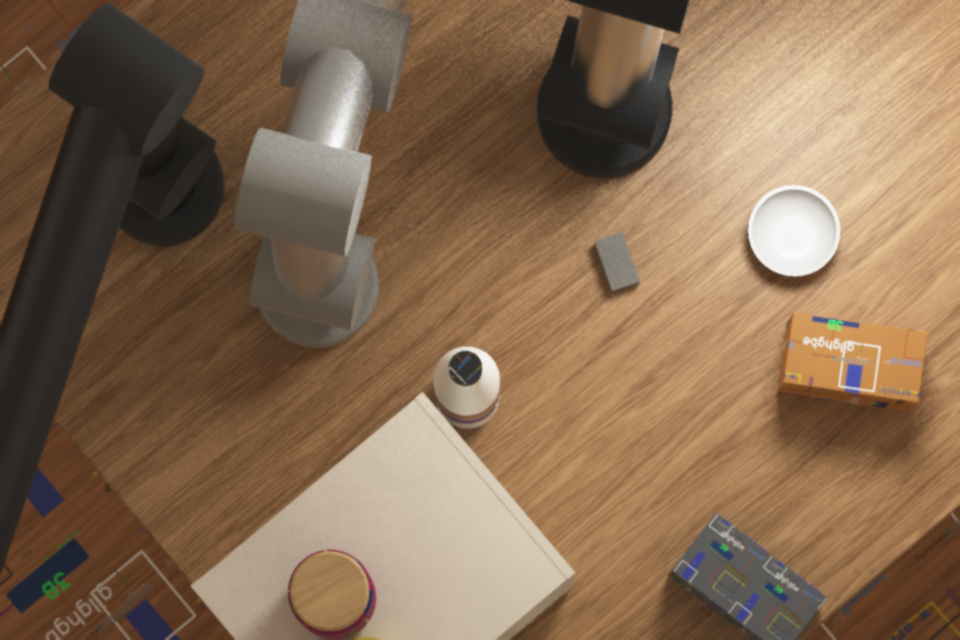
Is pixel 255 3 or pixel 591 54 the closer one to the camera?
pixel 591 54

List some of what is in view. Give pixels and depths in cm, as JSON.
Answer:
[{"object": "bottle", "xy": [467, 387], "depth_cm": 318.8}, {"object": "box", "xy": [852, 362], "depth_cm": 331.6}]

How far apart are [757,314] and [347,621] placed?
1.973ft

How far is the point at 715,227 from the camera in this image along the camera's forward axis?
3.41 m

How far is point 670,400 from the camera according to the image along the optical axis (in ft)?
11.12

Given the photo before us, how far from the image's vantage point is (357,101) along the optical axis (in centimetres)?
306.1

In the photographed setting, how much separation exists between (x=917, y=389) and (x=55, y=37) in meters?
1.28

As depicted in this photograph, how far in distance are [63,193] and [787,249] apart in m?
0.77

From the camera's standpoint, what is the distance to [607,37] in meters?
3.08

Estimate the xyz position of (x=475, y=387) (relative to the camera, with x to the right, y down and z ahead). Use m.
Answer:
(-0.004, 0.060, 3.203)

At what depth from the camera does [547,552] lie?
3.13 metres

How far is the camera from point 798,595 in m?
3.29

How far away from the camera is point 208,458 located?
3.38 metres

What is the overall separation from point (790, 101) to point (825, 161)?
67 mm

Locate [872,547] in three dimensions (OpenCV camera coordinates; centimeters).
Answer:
(36.8, 21.3, 337.1)

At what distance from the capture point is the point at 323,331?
336.5cm

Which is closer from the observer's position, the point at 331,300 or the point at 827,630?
the point at 331,300

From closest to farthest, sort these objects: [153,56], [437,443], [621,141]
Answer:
[153,56] → [437,443] → [621,141]
